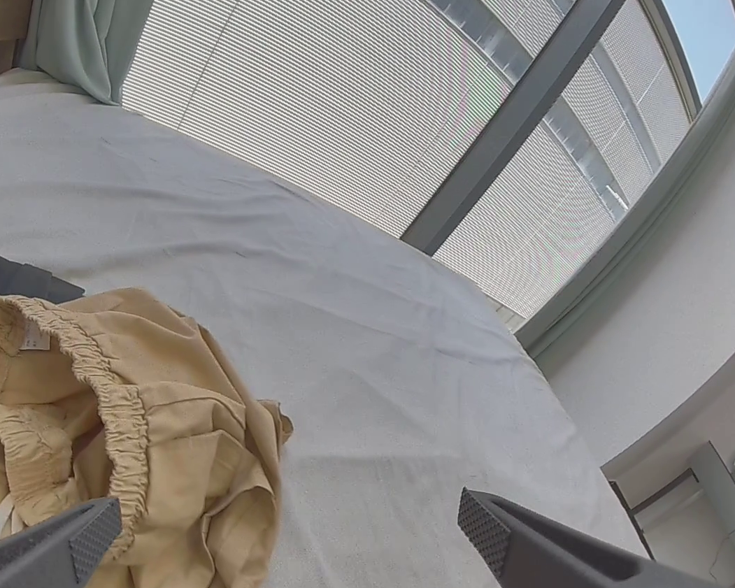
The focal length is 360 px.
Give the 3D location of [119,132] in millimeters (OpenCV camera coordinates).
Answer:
(-553, -394, 679)

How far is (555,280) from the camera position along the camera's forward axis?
2.068 meters

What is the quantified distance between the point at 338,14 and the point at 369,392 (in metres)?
1.135

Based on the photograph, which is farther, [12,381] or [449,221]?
[449,221]

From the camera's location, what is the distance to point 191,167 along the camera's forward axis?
2.558 feet

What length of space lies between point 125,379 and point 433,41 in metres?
1.429

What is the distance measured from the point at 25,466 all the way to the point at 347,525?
0.306 meters

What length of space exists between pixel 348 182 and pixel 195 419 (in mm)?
1308

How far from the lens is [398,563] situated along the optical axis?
33.9 centimetres

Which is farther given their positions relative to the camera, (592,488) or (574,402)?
(574,402)

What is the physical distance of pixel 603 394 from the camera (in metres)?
1.832

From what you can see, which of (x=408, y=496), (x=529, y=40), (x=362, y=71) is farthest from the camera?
(x=529, y=40)

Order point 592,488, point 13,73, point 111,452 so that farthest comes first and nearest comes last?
point 592,488 → point 13,73 → point 111,452

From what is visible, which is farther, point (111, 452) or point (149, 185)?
point (149, 185)

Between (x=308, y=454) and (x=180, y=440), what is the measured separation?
212 mm

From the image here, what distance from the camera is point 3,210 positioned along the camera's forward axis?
30.1 centimetres

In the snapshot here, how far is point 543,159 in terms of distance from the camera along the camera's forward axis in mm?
1533

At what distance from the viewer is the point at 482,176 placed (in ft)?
4.770

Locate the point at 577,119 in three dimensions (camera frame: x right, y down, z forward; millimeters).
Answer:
(953, -765, 1471)

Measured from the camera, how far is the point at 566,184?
1.668 m

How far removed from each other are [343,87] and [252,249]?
822mm

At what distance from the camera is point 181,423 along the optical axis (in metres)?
0.189

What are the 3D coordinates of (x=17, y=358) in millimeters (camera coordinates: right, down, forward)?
(-262, 46, 190)
